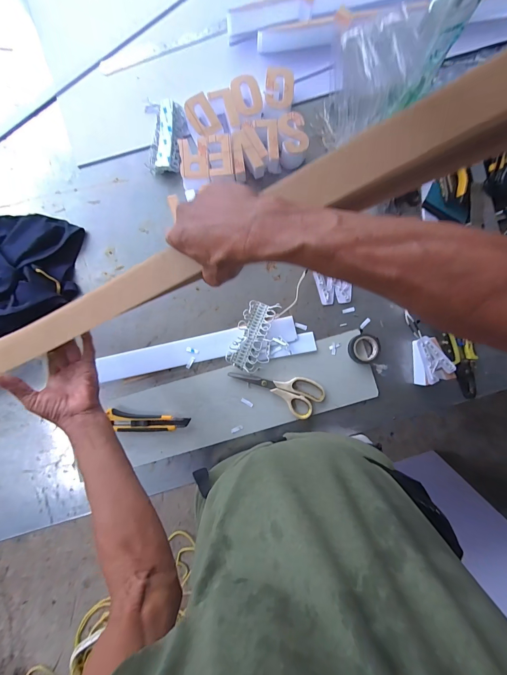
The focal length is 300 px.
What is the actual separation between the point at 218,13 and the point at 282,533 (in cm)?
99.2

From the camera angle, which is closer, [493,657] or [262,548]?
[493,657]

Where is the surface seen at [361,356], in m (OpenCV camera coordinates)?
(0.216, 0.038, 0.608)

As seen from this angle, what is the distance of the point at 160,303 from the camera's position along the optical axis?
1.999ft

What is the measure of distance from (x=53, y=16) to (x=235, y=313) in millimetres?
790

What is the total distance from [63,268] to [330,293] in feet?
1.776

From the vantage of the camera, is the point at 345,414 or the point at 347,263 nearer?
the point at 347,263

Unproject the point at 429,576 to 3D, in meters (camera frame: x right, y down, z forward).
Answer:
(0.120, 0.162, 0.205)

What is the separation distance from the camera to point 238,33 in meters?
0.634

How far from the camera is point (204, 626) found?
9.55 inches

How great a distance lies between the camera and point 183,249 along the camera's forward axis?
0.291 m

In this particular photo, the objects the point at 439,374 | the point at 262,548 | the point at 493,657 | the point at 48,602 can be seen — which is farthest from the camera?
the point at 48,602

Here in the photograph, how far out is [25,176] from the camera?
2.089ft

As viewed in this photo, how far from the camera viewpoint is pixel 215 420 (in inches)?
23.51

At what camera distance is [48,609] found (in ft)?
4.215

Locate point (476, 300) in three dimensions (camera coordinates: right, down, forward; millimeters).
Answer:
(139, -23, 189)

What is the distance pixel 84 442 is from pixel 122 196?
493 millimetres

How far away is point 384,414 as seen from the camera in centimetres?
60.9

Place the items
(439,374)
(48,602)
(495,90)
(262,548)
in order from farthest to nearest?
(48,602), (439,374), (262,548), (495,90)

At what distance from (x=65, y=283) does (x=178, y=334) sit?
24.7 centimetres

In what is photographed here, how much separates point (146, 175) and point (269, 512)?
0.660 meters

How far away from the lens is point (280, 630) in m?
0.209

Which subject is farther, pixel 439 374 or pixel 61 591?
pixel 61 591
